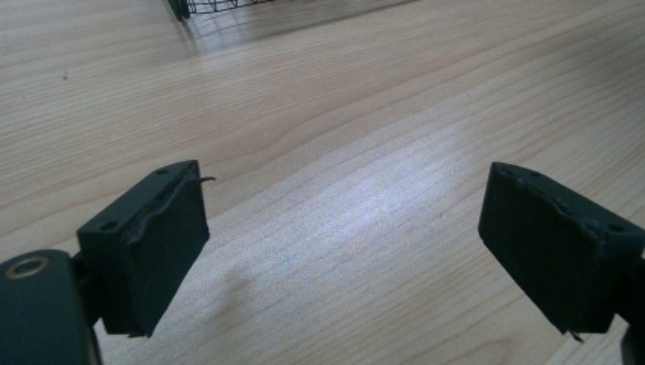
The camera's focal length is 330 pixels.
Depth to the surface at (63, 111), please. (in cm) 16.2 cm
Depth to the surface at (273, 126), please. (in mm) 170 mm
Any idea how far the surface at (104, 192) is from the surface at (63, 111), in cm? 5.5 cm
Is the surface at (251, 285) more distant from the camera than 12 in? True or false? false
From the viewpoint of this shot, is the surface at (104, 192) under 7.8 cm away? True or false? false
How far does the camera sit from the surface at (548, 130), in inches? 7.3 in
